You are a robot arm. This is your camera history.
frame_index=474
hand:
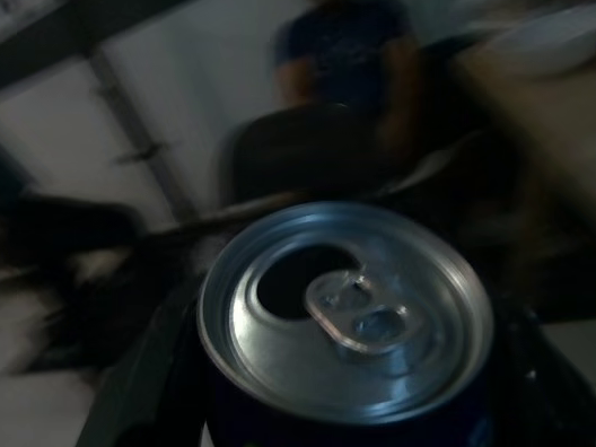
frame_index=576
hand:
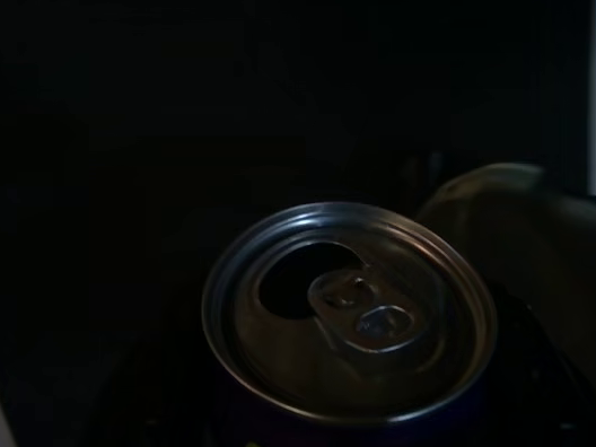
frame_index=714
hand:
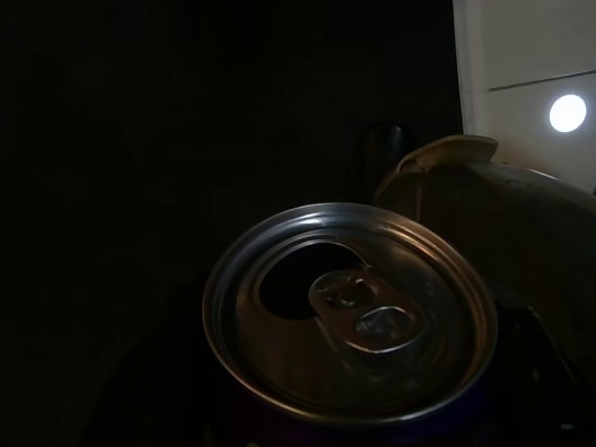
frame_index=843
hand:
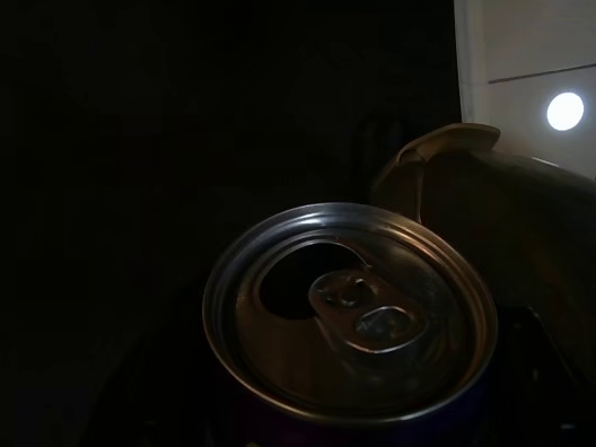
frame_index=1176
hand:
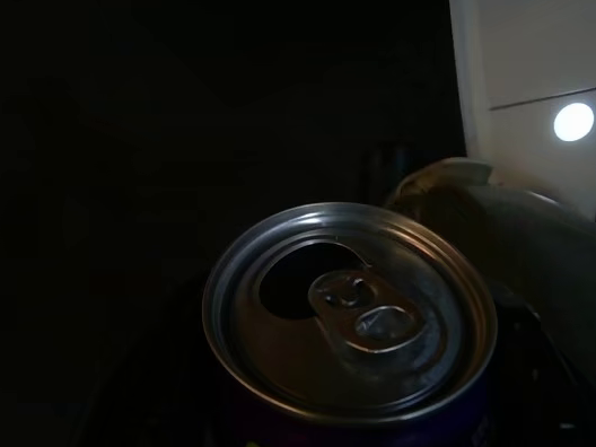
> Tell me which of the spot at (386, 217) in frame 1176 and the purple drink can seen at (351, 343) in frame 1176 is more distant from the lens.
The spot at (386, 217) in frame 1176, by depth.
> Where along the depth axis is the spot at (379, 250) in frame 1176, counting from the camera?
It's roughly 0.085 m from the lens.
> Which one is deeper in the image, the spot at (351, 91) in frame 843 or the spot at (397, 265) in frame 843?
The more distant is the spot at (351, 91) in frame 843.
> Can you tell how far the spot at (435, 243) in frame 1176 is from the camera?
It's roughly 0.085 m from the lens.
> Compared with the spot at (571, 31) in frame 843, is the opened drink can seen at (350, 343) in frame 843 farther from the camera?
No.
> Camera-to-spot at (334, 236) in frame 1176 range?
Estimated at 0.087 m.
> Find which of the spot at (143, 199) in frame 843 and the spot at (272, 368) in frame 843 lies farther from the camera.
The spot at (143, 199) in frame 843, by depth.
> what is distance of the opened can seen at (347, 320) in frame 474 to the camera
About 0.071 m from the camera.
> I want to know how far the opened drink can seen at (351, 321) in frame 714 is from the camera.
Roughly 0.075 m from the viewpoint.
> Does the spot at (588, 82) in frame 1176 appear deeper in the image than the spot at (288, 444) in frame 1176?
Yes.
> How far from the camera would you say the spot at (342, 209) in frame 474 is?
About 0.090 m.
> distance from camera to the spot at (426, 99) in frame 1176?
0.524 m, roughly.
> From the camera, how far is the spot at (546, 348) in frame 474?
The depth is 0.068 m.
